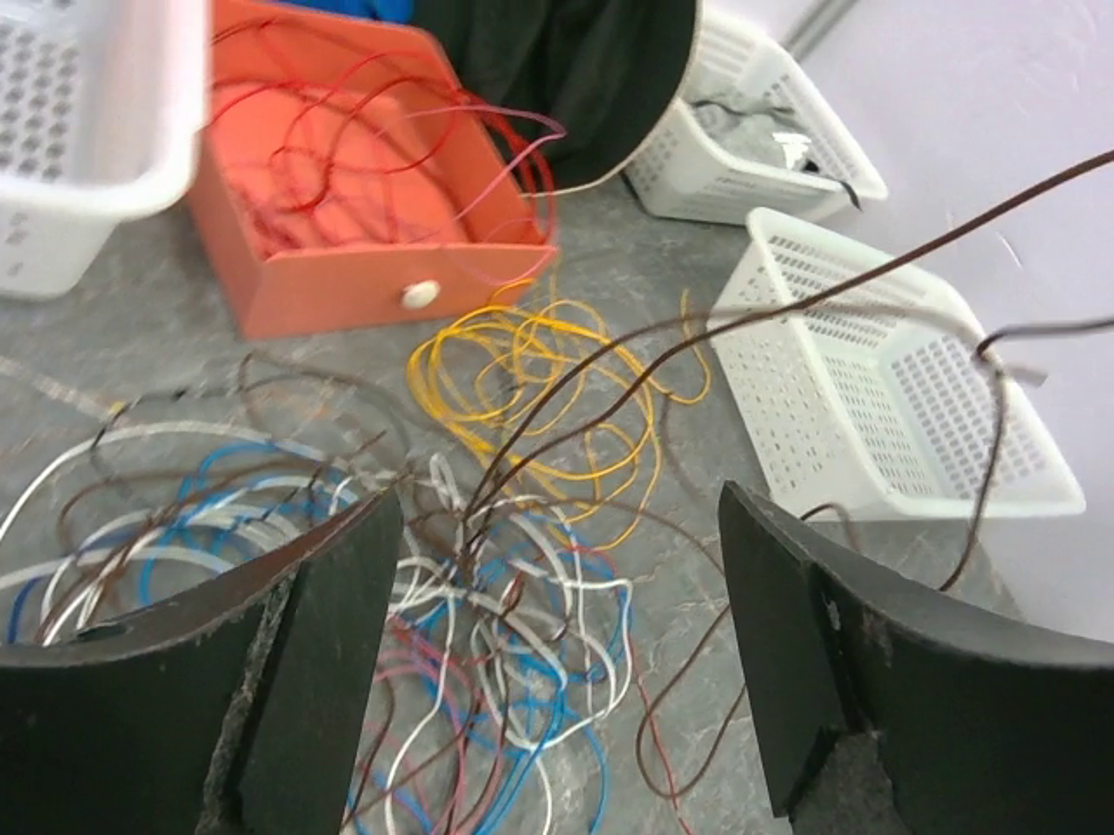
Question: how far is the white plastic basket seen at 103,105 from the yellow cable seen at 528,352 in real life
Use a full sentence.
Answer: The yellow cable seen at 528,352 and the white plastic basket seen at 103,105 are 0.264 m apart.

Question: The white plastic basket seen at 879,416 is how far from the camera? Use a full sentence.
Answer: From where the picture was taken, the white plastic basket seen at 879,416 is about 0.691 m away.

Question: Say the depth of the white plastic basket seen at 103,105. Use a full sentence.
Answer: In camera coordinates, the white plastic basket seen at 103,105 has a depth of 0.341 m.

